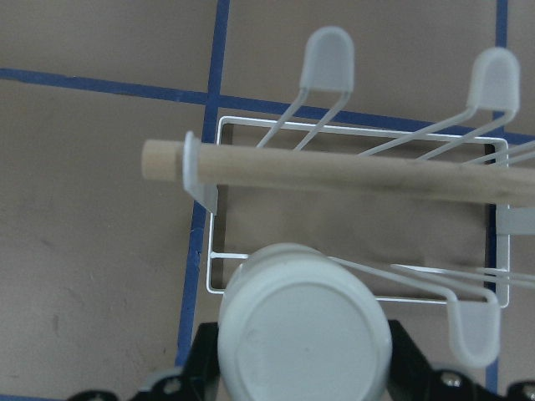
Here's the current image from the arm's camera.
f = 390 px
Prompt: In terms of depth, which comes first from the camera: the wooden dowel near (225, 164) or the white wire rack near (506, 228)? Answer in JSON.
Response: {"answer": "wooden dowel"}

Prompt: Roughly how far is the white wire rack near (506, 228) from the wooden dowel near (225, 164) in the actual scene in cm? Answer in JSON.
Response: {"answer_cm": 26.5}

